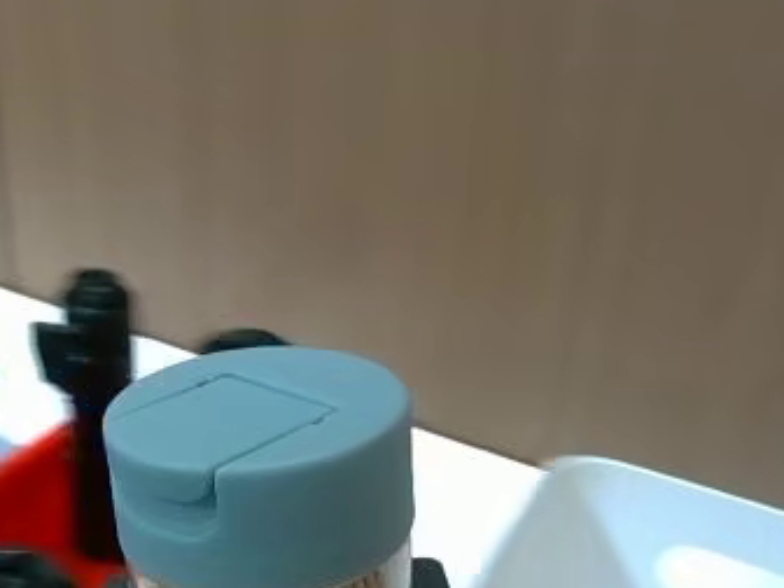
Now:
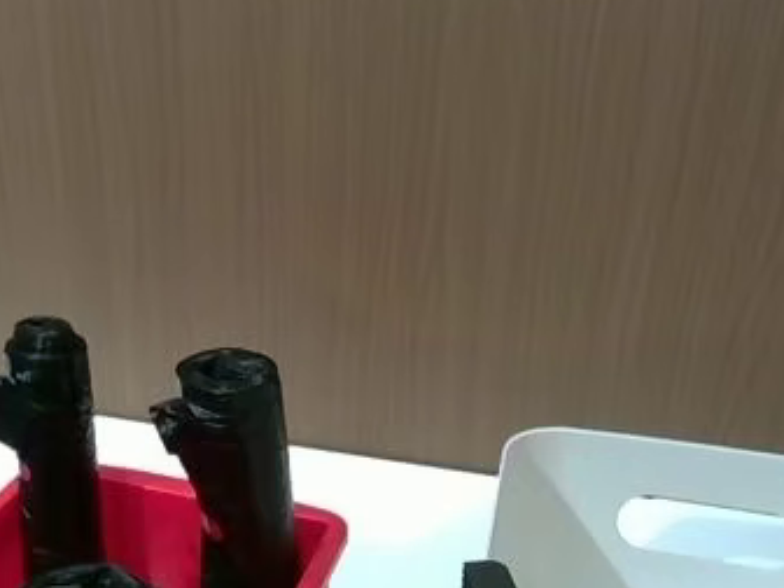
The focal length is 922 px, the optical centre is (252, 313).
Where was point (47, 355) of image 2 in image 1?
[97, 310]
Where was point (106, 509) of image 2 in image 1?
hidden
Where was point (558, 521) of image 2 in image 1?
[593, 553]
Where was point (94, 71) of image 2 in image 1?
[209, 13]
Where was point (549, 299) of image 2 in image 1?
[653, 306]
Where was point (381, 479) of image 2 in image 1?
[451, 463]
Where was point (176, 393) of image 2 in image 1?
hidden
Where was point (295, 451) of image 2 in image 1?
hidden
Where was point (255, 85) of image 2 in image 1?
[364, 42]
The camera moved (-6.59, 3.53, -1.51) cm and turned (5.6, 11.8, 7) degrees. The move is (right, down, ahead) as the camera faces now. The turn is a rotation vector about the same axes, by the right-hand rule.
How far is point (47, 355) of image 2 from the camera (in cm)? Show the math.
Same point in image 1: (97, 310)
Lens distortion: small
Without the rotation = (97, 310) rotated by (-5.6, -11.8, -7) degrees = (-103, 435)
Shift in x = -103 - 47 = -150 px
Pixels from centre = -103 - 252 = -355 px
Depth = (focal length · move right - pixels from centre · move ahead) / shift = (922 · (-6.59) - (-355) · (-1.51)) / (-150) = (-6075.98 - 536.05) / (-150) = -6612.03 / (-150) = 44.1 cm
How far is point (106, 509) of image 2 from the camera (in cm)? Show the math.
Same point in image 1: hidden, so can't triangulate
Estimated depth ≈ 49.2 cm
